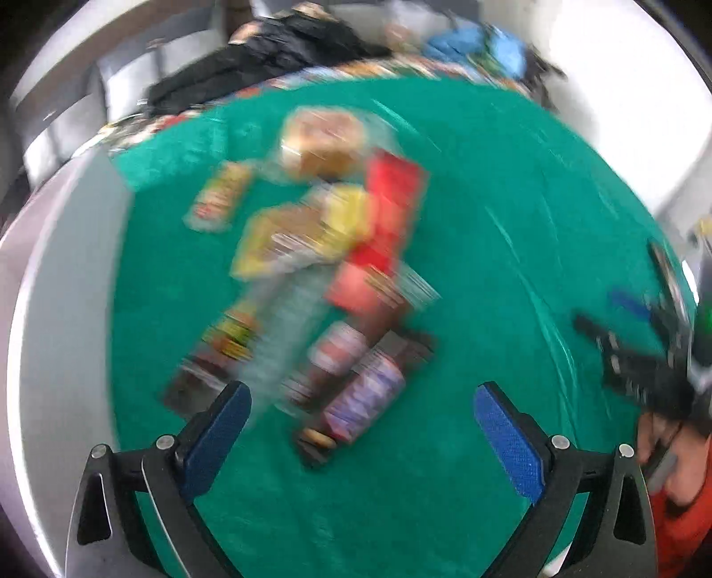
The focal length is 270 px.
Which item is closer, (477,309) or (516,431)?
(516,431)

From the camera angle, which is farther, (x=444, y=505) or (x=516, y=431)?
(x=444, y=505)

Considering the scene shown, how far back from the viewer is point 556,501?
0.04 meters

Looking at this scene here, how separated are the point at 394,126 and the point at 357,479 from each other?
1.262 feet

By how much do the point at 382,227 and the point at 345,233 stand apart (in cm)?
2.8

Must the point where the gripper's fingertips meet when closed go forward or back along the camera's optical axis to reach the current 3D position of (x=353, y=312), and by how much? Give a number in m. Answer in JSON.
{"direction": "forward", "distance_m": 0.052}

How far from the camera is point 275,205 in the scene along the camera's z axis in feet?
0.77

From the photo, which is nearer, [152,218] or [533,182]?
[152,218]

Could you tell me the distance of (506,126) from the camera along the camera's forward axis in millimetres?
349

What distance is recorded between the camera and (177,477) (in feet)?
0.17

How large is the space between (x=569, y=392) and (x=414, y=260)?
171 mm

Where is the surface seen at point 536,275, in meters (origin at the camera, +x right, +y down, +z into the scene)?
(0.160, -0.028, 0.212)

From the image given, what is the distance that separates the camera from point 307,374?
16.1 cm

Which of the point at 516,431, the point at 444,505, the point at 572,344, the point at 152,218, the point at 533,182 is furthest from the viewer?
the point at 533,182

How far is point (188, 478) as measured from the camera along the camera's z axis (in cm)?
5.5

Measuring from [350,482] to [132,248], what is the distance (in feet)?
0.99

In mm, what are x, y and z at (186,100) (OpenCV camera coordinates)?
(-513, -609, 516)

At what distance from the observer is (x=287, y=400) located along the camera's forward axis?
0.516 feet

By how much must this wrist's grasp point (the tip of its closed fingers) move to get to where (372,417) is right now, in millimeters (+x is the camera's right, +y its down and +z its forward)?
(8, 35, 30)

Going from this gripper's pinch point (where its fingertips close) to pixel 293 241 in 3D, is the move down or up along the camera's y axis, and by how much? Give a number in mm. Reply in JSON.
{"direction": "up", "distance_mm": 79}

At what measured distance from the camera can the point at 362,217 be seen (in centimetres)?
18.6

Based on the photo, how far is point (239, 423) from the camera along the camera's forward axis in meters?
0.10

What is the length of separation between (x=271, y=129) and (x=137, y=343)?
0.31 metres

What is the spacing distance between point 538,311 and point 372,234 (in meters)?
0.15

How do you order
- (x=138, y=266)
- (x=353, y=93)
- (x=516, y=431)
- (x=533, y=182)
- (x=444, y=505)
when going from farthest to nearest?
(x=353, y=93) > (x=533, y=182) > (x=138, y=266) > (x=444, y=505) > (x=516, y=431)

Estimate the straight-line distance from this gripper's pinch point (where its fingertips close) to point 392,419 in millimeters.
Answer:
52

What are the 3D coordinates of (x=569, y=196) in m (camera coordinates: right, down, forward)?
(0.286, -0.149, 0.272)
